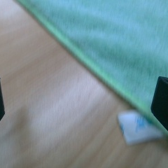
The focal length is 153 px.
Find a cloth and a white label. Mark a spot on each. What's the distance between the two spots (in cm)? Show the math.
Cloth: pixel (143, 38), depth ≈ 14.3 cm
White label: pixel (139, 127), depth ≈ 10.9 cm
Offset in the image plane ≈ 7.7 cm
Depth offset = 14.3 − 10.9 = 3.4 cm
Distance = √(offset in the image plane² + depth offset²) = √(7.7² + 3.4²) = 8.4 cm
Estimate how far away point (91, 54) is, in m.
0.136
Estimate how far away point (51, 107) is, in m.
0.116
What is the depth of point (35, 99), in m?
0.119
